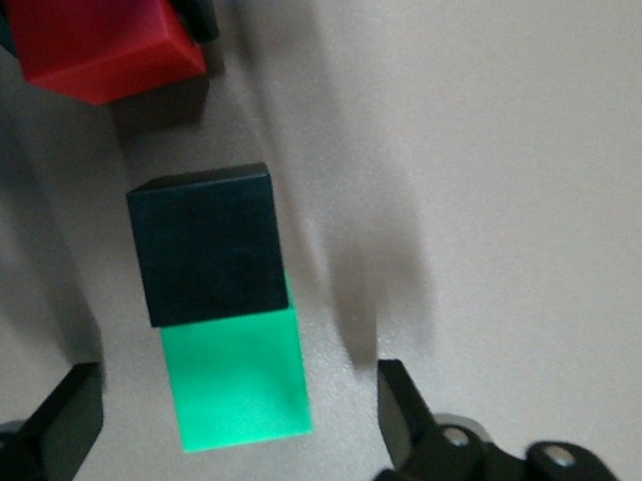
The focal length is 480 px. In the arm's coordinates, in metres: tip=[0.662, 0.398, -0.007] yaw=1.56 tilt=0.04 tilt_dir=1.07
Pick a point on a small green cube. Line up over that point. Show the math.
Small green cube: at (240, 385)
Going straight down, the gripper lands at: (239, 369)
Error right in the picture ≈ 0.002 m
Error up in the picture ≈ 0.019 m (as if seen from straight overhead; perspective puts the point's pixel below the landing spot)
Picture right, in the arm's axes = (cos(yaw), sin(yaw)) = (cos(1.56), sin(1.56)) = (0.011, 1.000)
Picture up, in the arm's axes = (-sin(yaw), cos(yaw)) = (-1.000, 0.011)
Move = error right × picture right + error up × picture up = 0.002 × (0.011, 1.000) + 0.019 × (-1.000, 0.011) = (-0.019, 0.002) m
New position = tip + move = (0.662, 0.398) + (-0.019, 0.002) = (0.643, 0.400) m
Length of the move = √((-0.019)² + 0.002²) = 0.019 m
Lined up before the move (within 0.02 m)? 0.019 < 0.02, so yes
